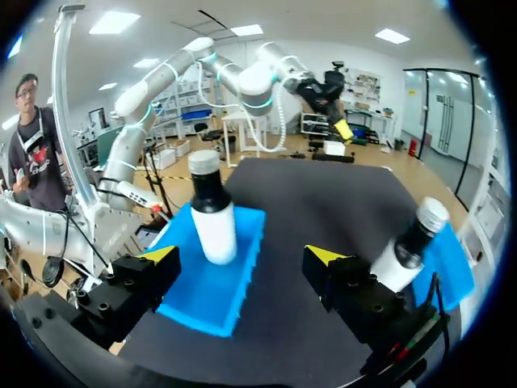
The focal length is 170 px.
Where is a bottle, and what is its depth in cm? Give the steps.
Pixel: (211, 204)
Opposite edges: (190, 209), (232, 205)
Apparent size = √((232 − 190)² + (209 − 205)²) = 42 px
Physical size ≈ 5.8 cm
Distance from the camera = focal length × physical size ÷ apparent size = 170 × 5.8 ÷ 42 = 23.5 cm
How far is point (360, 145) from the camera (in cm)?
311.9
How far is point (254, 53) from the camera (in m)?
3.228
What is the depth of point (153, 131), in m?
4.409
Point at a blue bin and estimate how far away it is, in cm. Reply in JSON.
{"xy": [203, 301], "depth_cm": 22.5}
